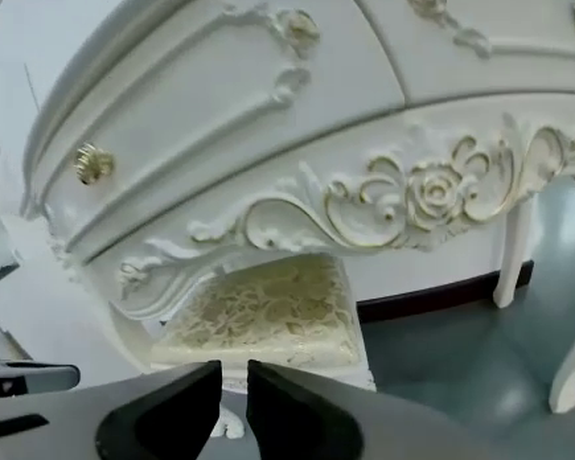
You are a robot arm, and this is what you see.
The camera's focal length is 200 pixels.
How far off is point (x=72, y=274) from whoever took this picture?
Answer: Around 8.2 inches
How far away from the viewer does point (x=272, y=89) sit?
Answer: Around 4.1 inches
If I'm looking through this camera, how far away is point (x=128, y=168)?
Answer: Around 4.7 inches
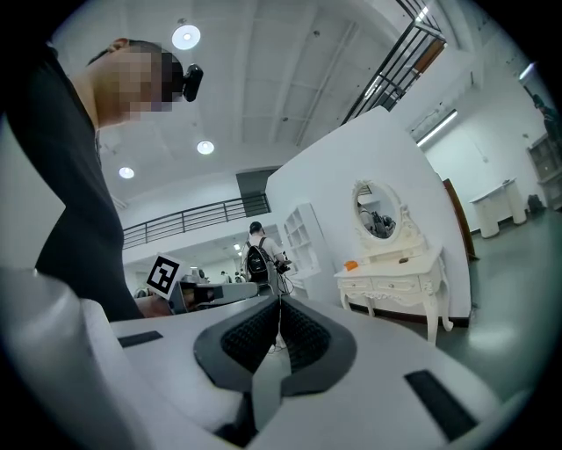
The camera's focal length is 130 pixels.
How far off is the dressing table located at (x=392, y=274) from whoever took this picture?
Answer: Around 28.2 inches
How far away from the viewer does point (x=258, y=193) sit?
Answer: Around 185.0 inches
If I'm looking through this camera, how far away is point (x=175, y=134)?
Answer: Around 130.3 inches
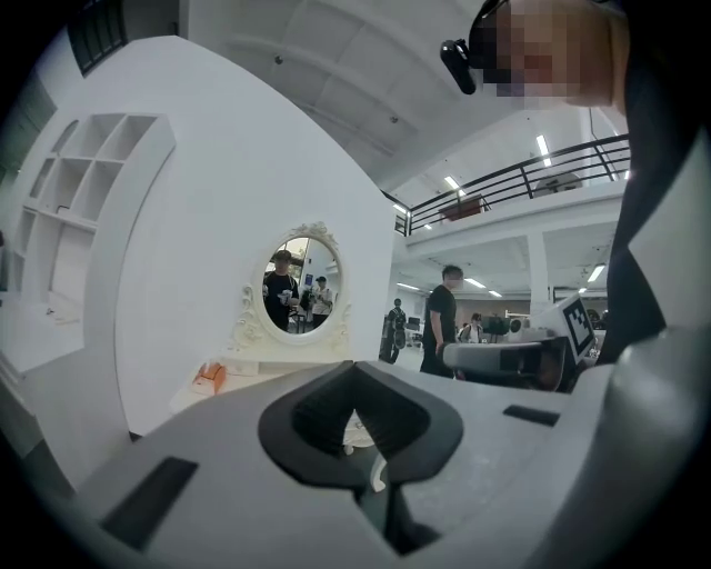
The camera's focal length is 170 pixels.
How far off is point (x=384, y=240) from whoever took this picture?
Answer: Around 51.4 inches
How far away from the viewer does point (x=284, y=193) sit?
Answer: Around 34.9 inches
If I'm looking through this camera, how far away is the dressing table located at (x=266, y=371)?
Answer: Around 28.9 inches
